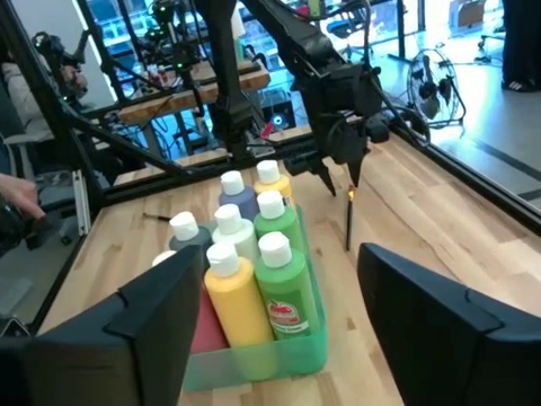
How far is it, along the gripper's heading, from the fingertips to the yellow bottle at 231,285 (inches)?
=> 7.6 inches in the pointing direction.
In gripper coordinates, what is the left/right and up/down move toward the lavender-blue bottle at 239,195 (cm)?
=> It's 3.1 centimetres to the left and 10.6 centimetres down.
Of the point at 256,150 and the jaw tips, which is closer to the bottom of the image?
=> The jaw tips are nearer the bottom of the image than the point at 256,150.
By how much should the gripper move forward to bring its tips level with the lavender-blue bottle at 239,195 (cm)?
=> It's 35.1 centimetres.
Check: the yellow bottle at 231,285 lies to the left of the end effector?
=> Yes
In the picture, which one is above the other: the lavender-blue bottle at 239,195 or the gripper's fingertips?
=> In the picture, the lavender-blue bottle at 239,195 is above the gripper's fingertips.
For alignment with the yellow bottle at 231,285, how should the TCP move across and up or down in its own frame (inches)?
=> The sideways and vertical offset from the gripper's axis to the yellow bottle at 231,285 is 1.3 inches to the left and 5.4 inches down.
